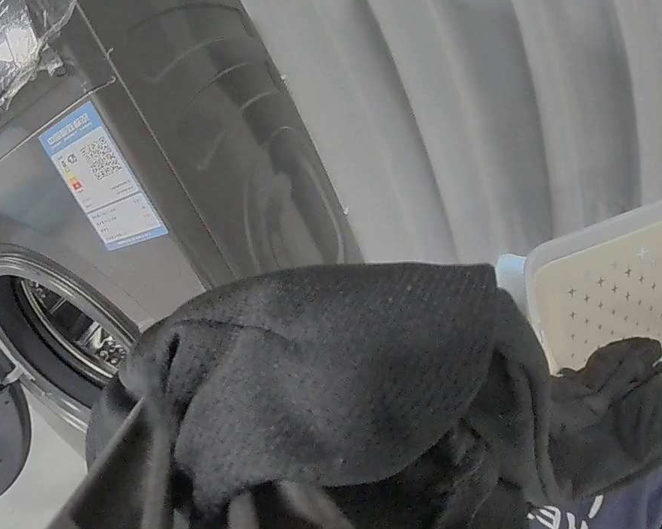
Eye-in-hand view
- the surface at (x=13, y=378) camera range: 0.50 m.
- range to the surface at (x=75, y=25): 0.19 m.
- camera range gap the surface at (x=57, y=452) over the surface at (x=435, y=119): 0.16 m.
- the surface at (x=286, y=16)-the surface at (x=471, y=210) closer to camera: The surface at (x=286, y=16).
